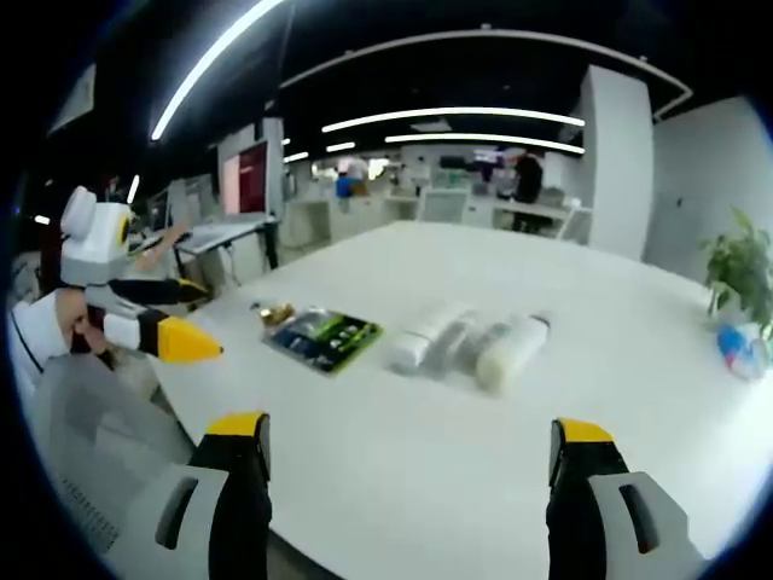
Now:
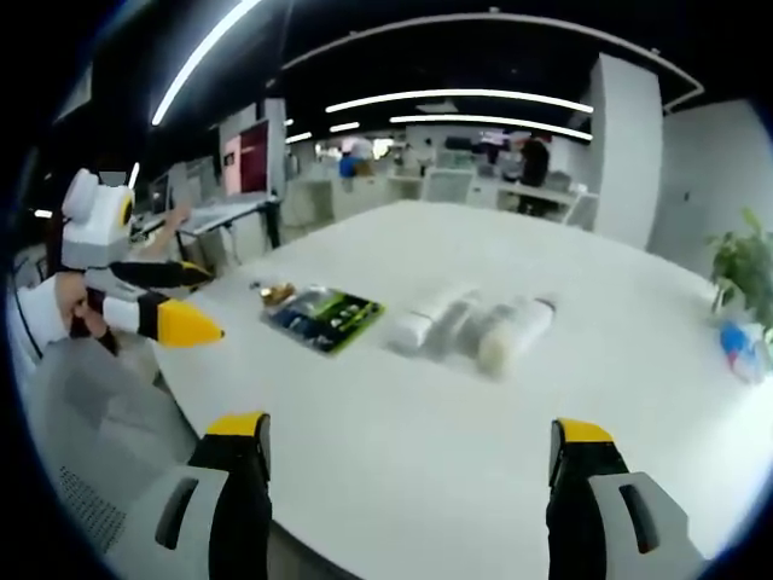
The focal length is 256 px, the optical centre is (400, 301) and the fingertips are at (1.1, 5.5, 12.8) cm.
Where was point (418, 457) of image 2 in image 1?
[418, 471]
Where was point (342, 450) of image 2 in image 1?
[342, 464]
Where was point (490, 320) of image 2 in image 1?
[486, 339]
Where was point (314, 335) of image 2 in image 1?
[314, 355]
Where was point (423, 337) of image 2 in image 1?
[421, 357]
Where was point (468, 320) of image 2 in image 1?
[464, 340]
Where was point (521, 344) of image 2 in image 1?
[518, 360]
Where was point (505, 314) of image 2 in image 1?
[501, 332]
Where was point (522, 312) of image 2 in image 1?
[518, 329]
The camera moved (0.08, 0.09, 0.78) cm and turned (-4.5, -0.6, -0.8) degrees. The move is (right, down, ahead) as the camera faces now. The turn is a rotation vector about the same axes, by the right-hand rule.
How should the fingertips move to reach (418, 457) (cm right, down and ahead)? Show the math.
In image 1: (418, 471)
Lens distortion: too large to triangulate
Depth: about 18.3 cm
Right of the camera: about 1.5 cm
Down from the camera: about 12.9 cm
From the fingertips = (right, down, depth) - fingertips = (1.5, 12.9, 18.3) - (1.1, 5.5, 12.8) = (0.4, 7.4, 5.5) cm
If I closed now, would that point be between the fingertips? no
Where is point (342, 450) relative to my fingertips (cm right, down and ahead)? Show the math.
In image 1: (342, 464)
Lens distortion: too large to triangulate
Depth: about 18.8 cm
Right of the camera: about -5.0 cm
Down from the camera: about 12.7 cm
From the fingertips = (right, down, depth) - fingertips = (-5.0, 12.7, 18.8) - (1.1, 5.5, 12.8) = (-6.1, 7.2, 6.0) cm
If I closed now, would that point be between the fingertips? no
